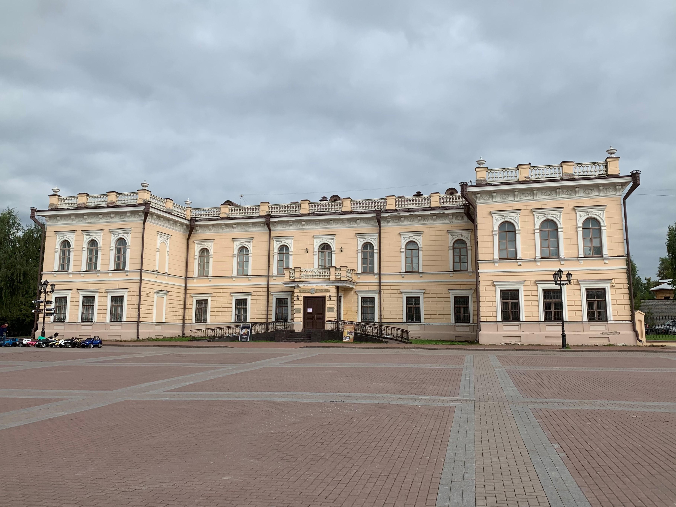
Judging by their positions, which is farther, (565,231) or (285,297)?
(285,297)

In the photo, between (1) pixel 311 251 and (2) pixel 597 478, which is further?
(1) pixel 311 251

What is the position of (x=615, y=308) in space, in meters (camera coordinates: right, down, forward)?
(15.40, 3.07, 28.38)

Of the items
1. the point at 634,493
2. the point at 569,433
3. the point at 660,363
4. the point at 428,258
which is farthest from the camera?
the point at 428,258

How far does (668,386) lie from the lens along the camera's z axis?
11977 mm

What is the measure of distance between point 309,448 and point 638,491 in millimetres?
3639

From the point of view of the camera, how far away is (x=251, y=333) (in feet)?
114

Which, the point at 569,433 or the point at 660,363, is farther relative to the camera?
the point at 660,363

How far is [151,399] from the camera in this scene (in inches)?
414

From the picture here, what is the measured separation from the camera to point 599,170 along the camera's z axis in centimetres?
2912

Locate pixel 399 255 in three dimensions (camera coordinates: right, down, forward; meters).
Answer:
(4.29, 0.12, 35.69)

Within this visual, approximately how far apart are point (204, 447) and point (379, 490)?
2.69m

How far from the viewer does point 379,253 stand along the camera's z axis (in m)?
36.0

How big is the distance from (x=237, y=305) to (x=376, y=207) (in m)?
12.5

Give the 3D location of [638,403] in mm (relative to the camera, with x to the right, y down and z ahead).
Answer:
(5738, 2856, 9758)

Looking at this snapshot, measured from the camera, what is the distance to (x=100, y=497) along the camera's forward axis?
4.83 metres

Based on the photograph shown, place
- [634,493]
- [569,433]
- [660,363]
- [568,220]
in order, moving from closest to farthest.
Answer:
[634,493] → [569,433] → [660,363] → [568,220]

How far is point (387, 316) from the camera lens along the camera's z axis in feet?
116

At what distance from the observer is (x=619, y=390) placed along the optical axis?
1128 cm

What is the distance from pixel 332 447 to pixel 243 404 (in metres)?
3.63

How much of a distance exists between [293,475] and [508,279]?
26.6 m

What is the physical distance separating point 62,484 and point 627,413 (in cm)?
854

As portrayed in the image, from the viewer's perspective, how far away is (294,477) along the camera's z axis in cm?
538
